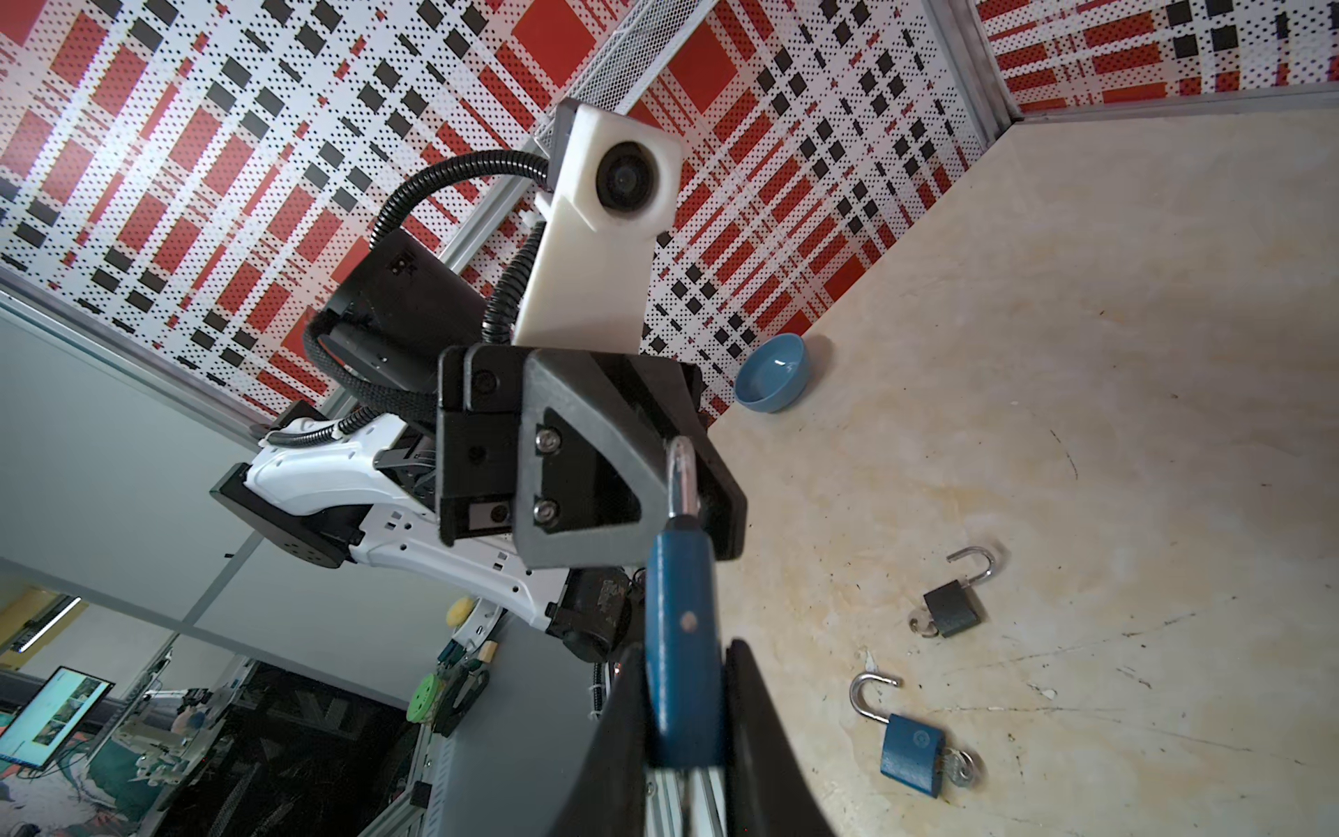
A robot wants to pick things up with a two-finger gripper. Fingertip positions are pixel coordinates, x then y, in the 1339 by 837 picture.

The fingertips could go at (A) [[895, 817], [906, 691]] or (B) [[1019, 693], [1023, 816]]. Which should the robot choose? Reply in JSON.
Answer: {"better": "A", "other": "misses"}

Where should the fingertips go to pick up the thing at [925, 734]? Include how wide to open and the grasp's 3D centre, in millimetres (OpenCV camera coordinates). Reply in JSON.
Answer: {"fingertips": [[923, 817], [937, 710]], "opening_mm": 60, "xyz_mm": [169, 221, 314]}

